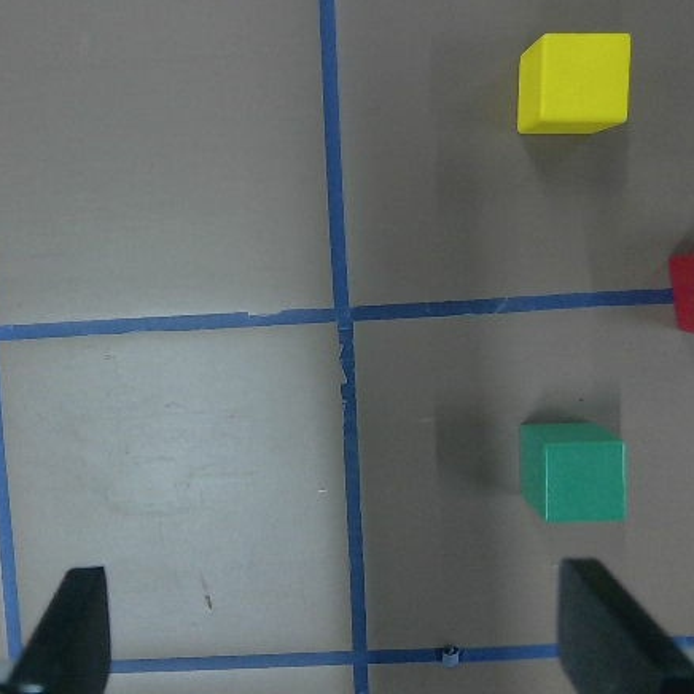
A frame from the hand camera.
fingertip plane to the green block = 276 millimetres
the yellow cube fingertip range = 364 millimetres
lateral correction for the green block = 166 millimetres to the right
